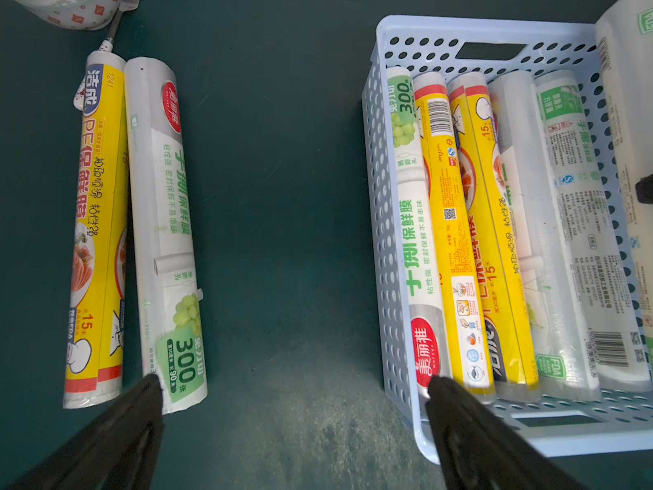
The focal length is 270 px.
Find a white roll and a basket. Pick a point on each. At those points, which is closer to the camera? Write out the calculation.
White roll: pixel (560, 330), depth ~ 23.9 cm
Basket: pixel (418, 43), depth ~ 26.6 cm
Compare the depths: 23.9 < 26.6
Closer to the camera: white roll
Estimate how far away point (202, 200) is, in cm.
28.4
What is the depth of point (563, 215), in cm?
26.8
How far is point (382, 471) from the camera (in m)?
0.250
